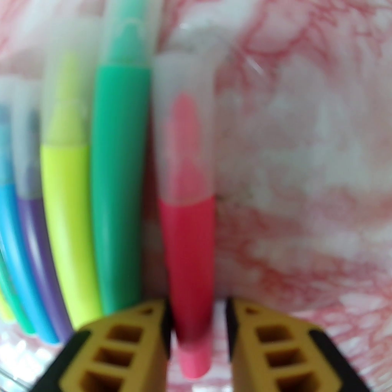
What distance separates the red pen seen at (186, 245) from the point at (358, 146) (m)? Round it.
0.06
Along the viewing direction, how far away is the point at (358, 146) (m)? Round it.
0.07
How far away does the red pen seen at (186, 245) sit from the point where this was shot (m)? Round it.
0.07
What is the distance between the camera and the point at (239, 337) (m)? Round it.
0.07
